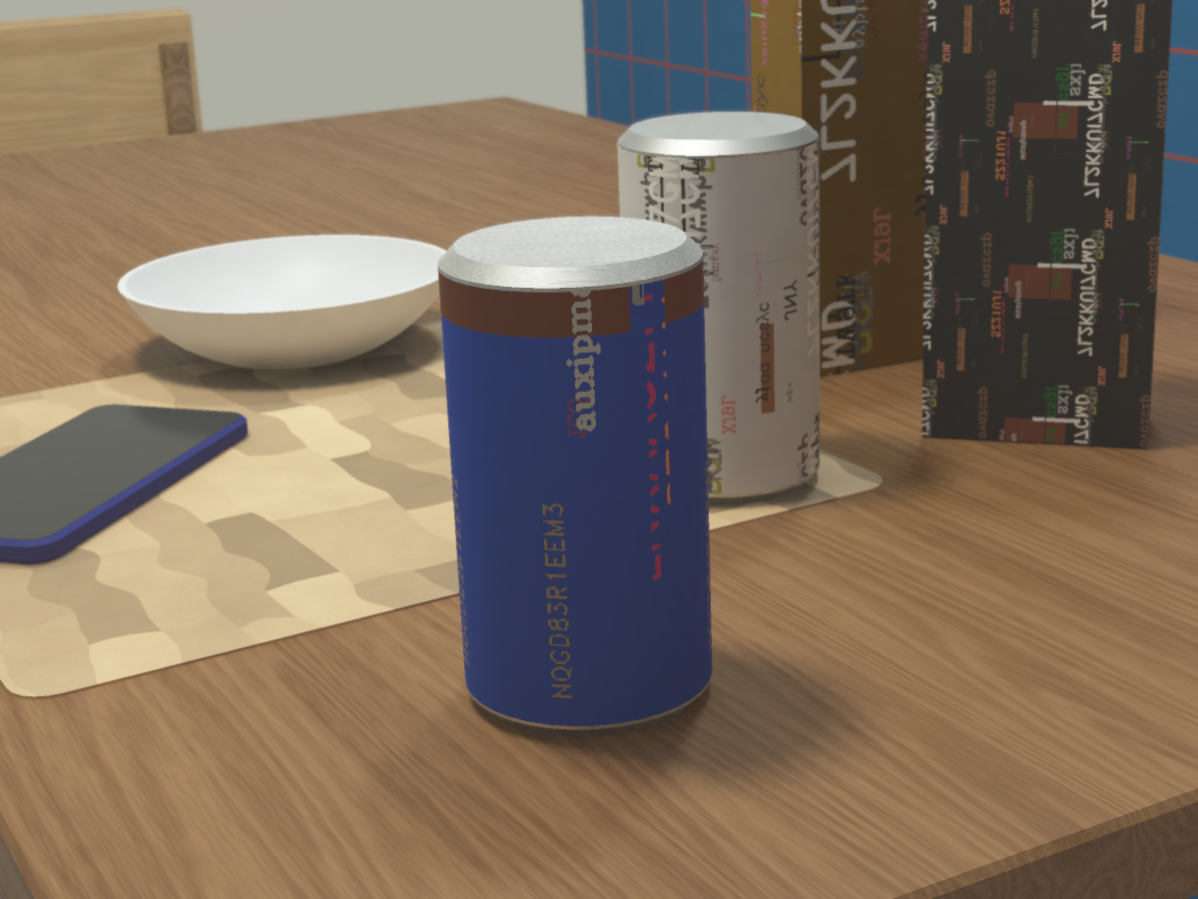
- How far does the can at [579, 470] lie from the point of view of this shot? No need to be exact. Don't use digits.
- forty-six centimetres
- distance from camera to the bowl at [287, 287]? No need to be exact. Don't use digits.
- ninety centimetres
- If you measured from the camera, how much farther would the surface at [855, 158] be than the surface at [1018, 94]? No need to be exact. Don't use digits.
- ten centimetres
- Is it the surface at [1184, 22] or the phone at [101, 472] that's closer to the camera?
- the phone at [101, 472]
- Quick one: depth of the surface at [709, 107]? No need to be exact. Don't use digits.
- one hundred forty-seven centimetres
